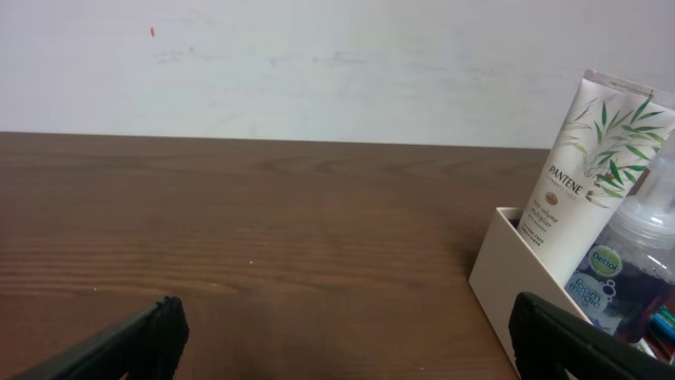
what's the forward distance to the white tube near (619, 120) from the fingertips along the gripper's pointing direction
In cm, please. 13.9
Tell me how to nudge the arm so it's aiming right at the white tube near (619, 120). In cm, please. right: 17.5; up: 1.9
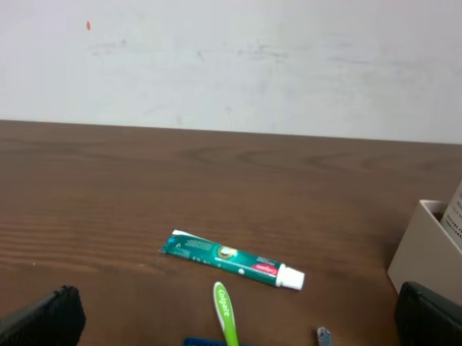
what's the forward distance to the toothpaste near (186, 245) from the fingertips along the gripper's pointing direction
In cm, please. 20.3
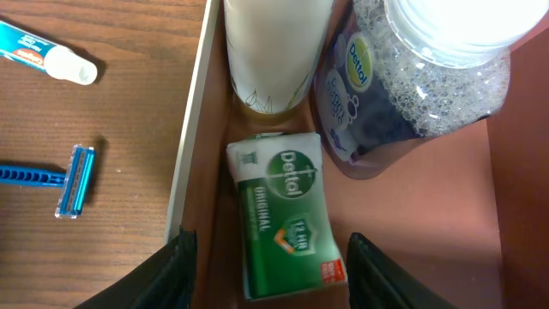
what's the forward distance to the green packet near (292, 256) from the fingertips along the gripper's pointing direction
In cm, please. 3.9
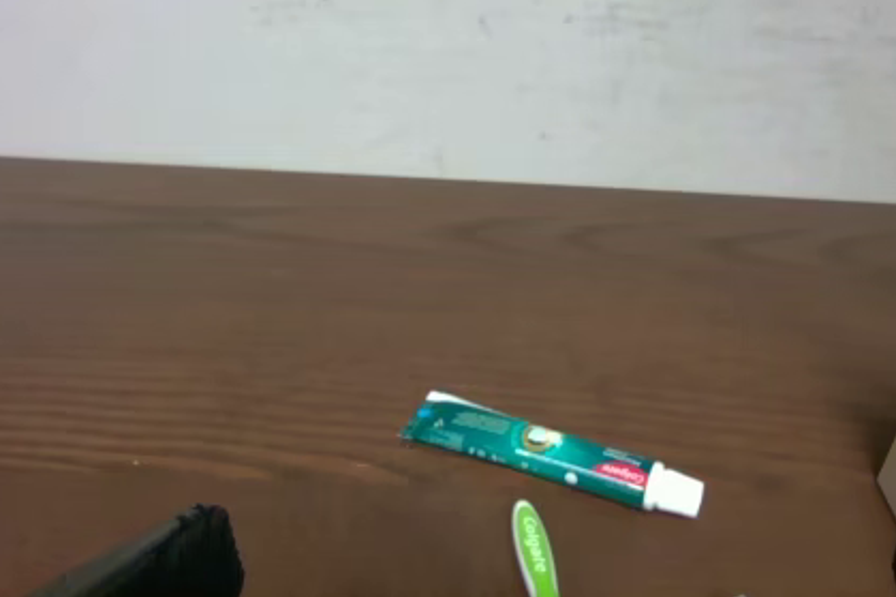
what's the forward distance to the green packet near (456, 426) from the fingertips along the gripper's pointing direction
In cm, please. 20.1
